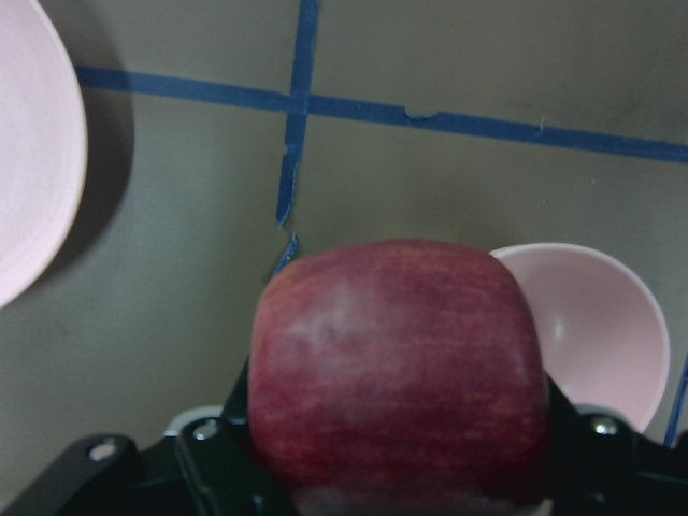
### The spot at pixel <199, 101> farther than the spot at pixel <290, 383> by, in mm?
Around 143 mm, I think.

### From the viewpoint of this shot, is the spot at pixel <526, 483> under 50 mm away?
no

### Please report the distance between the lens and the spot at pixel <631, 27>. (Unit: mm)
257 mm.

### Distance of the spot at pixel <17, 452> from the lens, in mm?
That's 282 mm.

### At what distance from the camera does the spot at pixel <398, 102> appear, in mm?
Close to 258 mm.

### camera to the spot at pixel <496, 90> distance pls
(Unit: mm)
Estimated at 259 mm.

